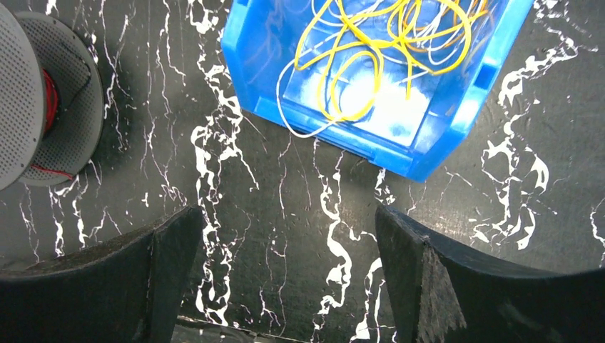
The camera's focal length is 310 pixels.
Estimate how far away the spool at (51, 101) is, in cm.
35.5
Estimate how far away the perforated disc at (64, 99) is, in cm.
34.6
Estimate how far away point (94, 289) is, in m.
0.07
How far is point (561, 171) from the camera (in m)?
0.25
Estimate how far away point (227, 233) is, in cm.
32.5
